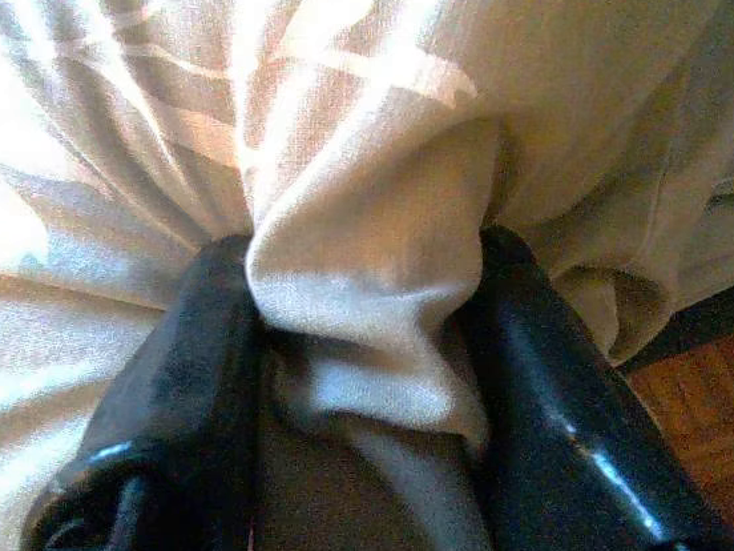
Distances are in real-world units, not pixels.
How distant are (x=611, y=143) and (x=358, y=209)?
4.7cm

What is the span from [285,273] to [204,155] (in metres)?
0.026

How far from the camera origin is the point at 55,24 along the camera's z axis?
0.077 m

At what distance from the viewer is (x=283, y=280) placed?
66 mm

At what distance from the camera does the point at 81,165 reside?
3.30 inches

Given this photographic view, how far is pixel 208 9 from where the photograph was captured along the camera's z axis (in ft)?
0.226

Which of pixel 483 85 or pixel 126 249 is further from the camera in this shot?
pixel 126 249

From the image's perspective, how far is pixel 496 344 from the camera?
0.065 metres

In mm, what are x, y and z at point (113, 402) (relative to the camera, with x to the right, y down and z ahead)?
(-28, 14, 58)

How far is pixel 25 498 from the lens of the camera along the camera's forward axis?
0.267 feet

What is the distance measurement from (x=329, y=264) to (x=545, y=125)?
0.107 ft

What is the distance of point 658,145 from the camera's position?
0.301 ft

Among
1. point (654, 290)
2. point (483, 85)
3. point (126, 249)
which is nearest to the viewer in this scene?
point (483, 85)

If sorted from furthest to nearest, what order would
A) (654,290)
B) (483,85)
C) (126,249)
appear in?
(654,290) → (126,249) → (483,85)

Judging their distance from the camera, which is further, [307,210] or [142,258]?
[142,258]

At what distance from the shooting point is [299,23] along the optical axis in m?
0.063

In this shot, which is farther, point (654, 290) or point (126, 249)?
point (654, 290)

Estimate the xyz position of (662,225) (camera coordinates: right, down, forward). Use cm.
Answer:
(5.5, -0.9, 10.1)

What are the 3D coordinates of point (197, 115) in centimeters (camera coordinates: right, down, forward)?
(-2.5, -2.3, 7.6)

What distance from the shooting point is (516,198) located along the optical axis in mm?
81
